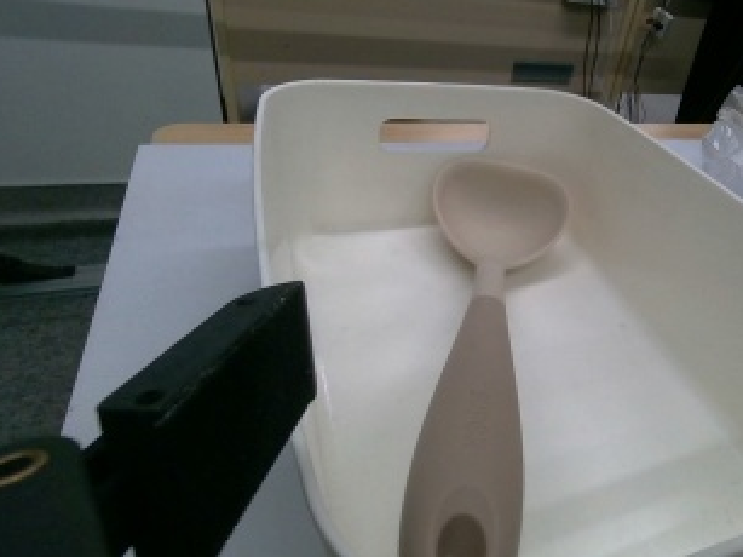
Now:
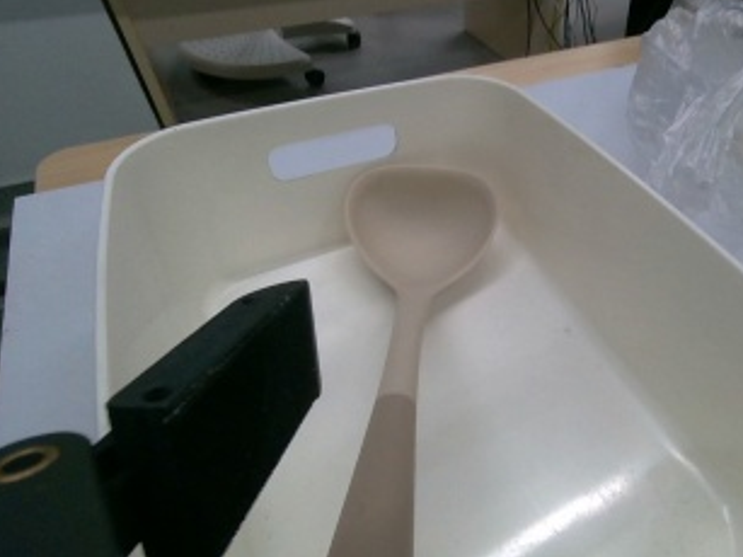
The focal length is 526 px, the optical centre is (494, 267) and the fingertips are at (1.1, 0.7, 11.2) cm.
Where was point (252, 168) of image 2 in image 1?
[365, 133]
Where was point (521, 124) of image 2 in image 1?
[602, 136]
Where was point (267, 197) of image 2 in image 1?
[370, 164]
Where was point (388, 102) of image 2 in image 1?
[488, 101]
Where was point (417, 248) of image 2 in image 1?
[494, 231]
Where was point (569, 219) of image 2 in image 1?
[638, 220]
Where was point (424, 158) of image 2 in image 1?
[510, 158]
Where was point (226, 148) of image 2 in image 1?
[349, 109]
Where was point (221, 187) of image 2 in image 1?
[336, 144]
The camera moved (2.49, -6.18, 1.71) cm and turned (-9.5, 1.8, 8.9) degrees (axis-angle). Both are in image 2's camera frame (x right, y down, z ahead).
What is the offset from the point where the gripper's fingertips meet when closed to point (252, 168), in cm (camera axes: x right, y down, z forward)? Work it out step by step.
Match in image 1: (365, 133)
Lens distortion: small
Without the rotation = (365, 133) rotated by (9.5, -1.8, -8.9) degrees = (312, 59)
Parallax in y = 59 - 168 = -109 px
Pixels from centre = 59 - 267 = -208 px
Depth = (focal length * move down - pixels from centre * move ahead) / parallax = (526 * (-6.18) - (-208) * 1.71) / (-109) = (-3250.68 - (-355.68)) / (-109) = -2895 / (-109) = 26.6 cm
Right of the camera = (x - centre x) * depth / focal length = (252 - 494) * 26.6 / 526 = -12.2 cm
Down from the camera = (y - centre y) * depth / focal length = (168 - 267) * 26.6 / 526 = -5.0 cm
Offset = (right, down, depth) - fingertips = (-12.2, -5.0, 26.6) - (1.1, 0.7, 11.2) = (-13.3, -5.7, 15.4) cm
Between the fingers? no
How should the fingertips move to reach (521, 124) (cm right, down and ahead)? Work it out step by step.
Match in image 1: (602, 136)
Lens distortion: small
Without the rotation = (602, 136) rotated by (9.5, -1.8, -8.9) degrees = (561, 25)
Parallax in y = 25 - 124 = -99 px
Pixels from centre = 25 - 267 = -242 px
Depth = (focal length * move down - pixels from centre * move ahead) / parallax = (526 * (-6.18) - (-242) * 1.71) / (-99) = (-3250.68 - (-413.82)) / (-99) = -2836.86 / (-99) = 28.7 cm
Right of the camera = (x - centre x) * depth / focal length = (521 - 494) * 28.7 / 526 = 1.5 cm
Down from the camera = (y - centre y) * depth / focal length = (124 - 267) * 28.7 / 526 = -7.8 cm
Offset = (right, down, depth) - fingertips = (1.5, -7.8, 28.7) - (1.1, 0.7, 11.2) = (0.4, -8.5, 17.5) cm
Between the fingers? no
